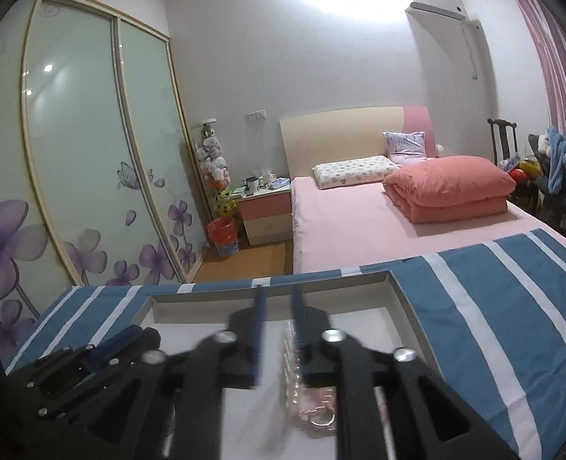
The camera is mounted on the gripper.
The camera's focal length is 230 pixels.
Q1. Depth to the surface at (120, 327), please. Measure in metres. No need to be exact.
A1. 0.28m or so.

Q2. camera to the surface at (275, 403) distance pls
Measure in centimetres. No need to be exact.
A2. Maybe 17cm.

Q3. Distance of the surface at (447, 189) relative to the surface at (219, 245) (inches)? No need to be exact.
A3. Best guess: 69in.

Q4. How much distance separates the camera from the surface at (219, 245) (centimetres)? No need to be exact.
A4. 198cm.

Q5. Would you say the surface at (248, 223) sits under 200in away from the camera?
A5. yes

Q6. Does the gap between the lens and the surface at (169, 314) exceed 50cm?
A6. no

